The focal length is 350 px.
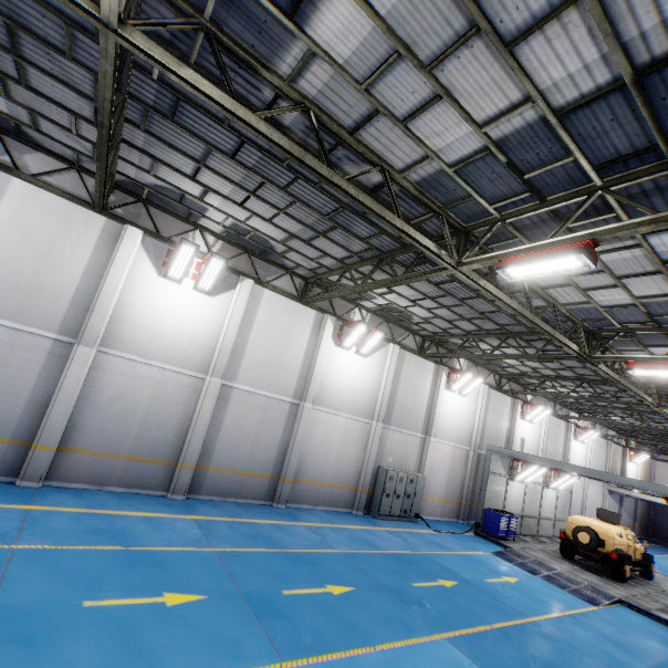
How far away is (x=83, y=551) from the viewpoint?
7153 millimetres

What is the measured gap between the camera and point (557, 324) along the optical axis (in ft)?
37.9

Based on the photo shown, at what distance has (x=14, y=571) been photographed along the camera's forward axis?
5993mm

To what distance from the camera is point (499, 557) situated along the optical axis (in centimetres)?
1507

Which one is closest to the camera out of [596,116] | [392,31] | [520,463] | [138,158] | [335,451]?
[392,31]

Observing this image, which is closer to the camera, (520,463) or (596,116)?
(596,116)

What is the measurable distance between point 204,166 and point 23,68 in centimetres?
383

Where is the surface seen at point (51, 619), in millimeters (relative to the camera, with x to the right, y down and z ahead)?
(-4215, 4264, 5171)

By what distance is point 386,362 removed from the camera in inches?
684

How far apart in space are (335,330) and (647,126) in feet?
38.5

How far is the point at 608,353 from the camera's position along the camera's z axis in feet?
48.6

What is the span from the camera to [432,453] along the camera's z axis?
19.1m

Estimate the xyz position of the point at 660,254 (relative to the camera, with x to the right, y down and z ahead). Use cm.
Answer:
(732, -177, 811)

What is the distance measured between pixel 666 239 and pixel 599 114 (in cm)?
394

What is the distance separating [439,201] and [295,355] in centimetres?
851

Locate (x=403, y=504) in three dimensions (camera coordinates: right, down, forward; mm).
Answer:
(3272, 8112, 16848)

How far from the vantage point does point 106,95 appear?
581 cm

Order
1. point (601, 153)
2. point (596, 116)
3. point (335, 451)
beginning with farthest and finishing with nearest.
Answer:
point (335, 451), point (601, 153), point (596, 116)

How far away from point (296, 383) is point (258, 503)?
4.79 metres

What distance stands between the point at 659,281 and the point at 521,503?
15926 mm

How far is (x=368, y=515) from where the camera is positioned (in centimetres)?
1612

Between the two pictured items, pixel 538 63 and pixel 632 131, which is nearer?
pixel 538 63

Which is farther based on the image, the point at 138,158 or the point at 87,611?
the point at 138,158
